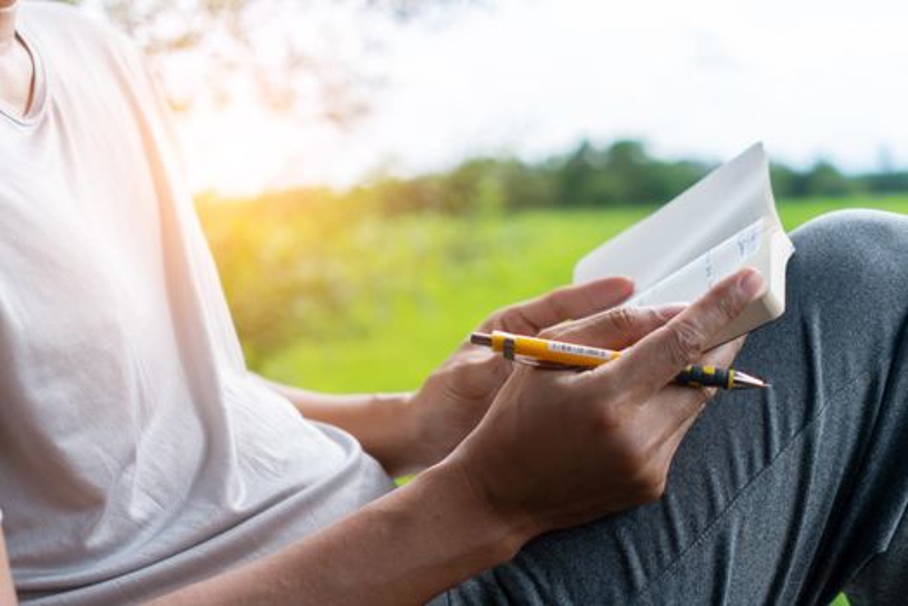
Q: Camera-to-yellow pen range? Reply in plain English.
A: That's 79.9 cm.
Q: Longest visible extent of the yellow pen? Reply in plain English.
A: It measures roughly 13.8 cm.
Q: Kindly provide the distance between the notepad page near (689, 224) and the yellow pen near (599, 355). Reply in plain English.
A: roughly 18.0 cm
